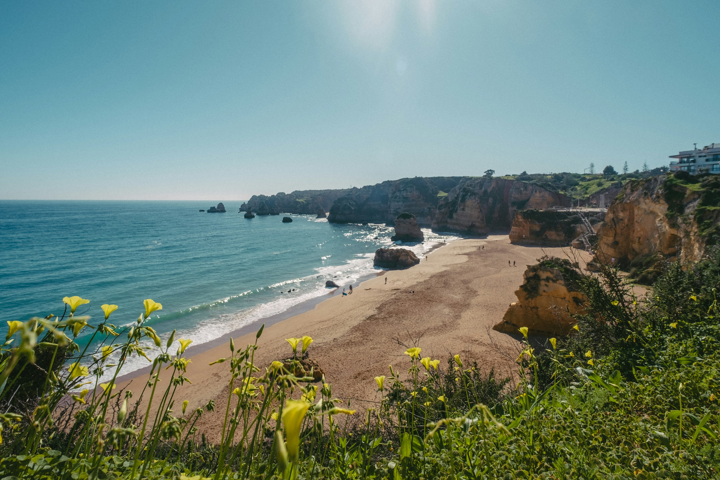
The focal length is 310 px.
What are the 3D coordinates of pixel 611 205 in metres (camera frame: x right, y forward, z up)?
(19.00, 23.50, 2.60)

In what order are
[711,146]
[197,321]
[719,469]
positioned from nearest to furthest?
[719,469] < [197,321] < [711,146]

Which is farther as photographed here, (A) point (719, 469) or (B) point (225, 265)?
(B) point (225, 265)

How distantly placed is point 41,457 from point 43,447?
482mm

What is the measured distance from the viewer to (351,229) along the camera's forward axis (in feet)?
238

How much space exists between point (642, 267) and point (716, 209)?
5.85m

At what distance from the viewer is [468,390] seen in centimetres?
506

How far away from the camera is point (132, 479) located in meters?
1.25

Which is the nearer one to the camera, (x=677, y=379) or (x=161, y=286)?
(x=677, y=379)

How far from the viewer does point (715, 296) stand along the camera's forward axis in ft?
13.2

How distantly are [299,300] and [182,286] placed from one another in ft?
35.1

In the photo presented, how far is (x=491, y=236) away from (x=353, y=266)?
27.7 meters

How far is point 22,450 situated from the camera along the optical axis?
7.05ft

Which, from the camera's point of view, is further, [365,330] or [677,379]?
[365,330]

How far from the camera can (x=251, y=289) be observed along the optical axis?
26.3m

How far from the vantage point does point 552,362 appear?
4824 millimetres

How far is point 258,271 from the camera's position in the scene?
32.6 metres

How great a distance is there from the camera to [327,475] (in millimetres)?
1933

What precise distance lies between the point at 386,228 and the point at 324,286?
47.2 meters

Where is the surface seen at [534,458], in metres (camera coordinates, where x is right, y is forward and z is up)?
(1.05, 1.87, -1.31)

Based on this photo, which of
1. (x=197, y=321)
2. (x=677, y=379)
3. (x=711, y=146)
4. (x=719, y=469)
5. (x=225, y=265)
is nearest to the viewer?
(x=719, y=469)

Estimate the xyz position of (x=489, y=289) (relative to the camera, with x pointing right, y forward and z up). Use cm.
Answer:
(907, 2186, -345)

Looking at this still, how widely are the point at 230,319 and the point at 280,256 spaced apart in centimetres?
2040
